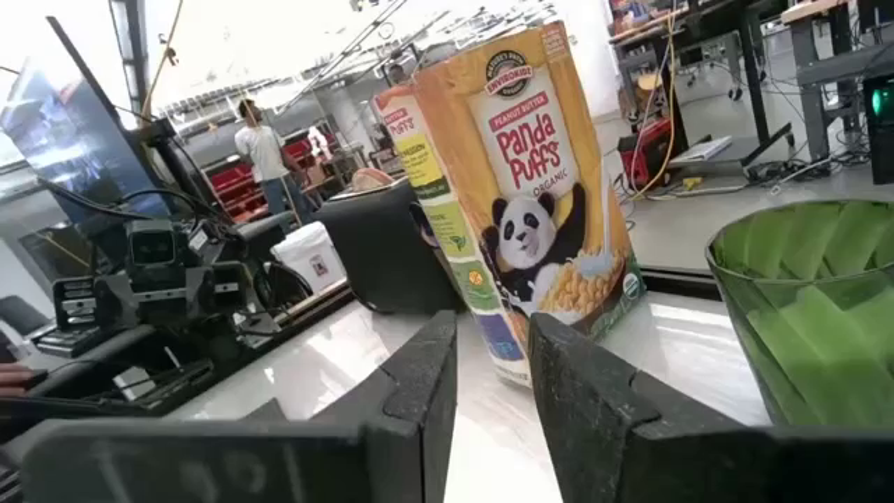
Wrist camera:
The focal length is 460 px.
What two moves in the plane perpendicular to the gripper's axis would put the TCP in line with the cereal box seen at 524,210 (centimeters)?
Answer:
right: 4.5 cm, down: 3.6 cm
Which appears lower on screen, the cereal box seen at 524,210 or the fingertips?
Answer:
the fingertips
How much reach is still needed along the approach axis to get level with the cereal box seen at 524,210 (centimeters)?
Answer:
approx. 25.1 cm
